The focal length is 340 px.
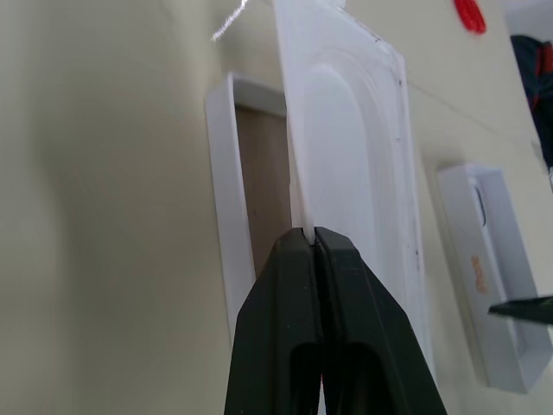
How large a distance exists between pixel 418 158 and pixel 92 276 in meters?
0.268

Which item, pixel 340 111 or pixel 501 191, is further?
pixel 501 191

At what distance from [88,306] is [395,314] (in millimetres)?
98

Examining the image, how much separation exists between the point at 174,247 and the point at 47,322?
0.159 feet

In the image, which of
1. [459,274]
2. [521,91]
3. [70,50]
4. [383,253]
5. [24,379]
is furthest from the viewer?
[521,91]

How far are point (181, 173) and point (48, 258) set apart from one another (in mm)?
59

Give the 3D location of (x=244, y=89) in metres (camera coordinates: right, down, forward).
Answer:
(-0.016, -0.061, 0.173)

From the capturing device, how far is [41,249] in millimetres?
108

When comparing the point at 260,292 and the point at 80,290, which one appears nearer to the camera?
the point at 260,292

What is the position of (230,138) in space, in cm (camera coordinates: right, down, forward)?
(-2.1, -3.2, 15.2)

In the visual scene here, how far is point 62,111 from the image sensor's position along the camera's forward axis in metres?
0.120

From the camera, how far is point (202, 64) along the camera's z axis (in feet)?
0.550

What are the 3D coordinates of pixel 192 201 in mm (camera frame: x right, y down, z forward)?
(-36, -4, 146)

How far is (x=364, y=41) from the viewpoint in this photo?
0.548 feet

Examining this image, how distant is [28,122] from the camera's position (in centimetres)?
11.3

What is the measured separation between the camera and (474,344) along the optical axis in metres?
0.280

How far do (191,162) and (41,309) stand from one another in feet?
0.256

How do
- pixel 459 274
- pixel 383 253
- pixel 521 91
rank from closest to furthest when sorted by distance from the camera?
pixel 383 253 → pixel 459 274 → pixel 521 91

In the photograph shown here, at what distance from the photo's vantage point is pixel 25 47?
0.117 m

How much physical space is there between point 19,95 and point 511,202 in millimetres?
395

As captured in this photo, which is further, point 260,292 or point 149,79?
point 149,79

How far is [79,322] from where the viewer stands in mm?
109

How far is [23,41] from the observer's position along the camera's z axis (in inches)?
4.63
